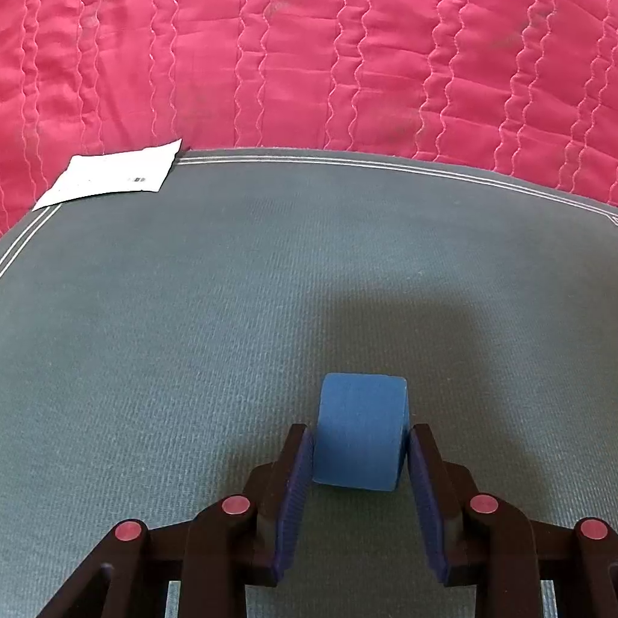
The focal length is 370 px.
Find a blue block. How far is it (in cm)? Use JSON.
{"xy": [362, 413], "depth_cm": 11.8}
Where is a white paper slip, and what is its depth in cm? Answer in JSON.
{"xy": [128, 171], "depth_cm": 28.0}
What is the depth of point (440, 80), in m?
0.323
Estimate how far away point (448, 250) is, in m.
0.255
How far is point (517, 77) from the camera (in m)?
0.318
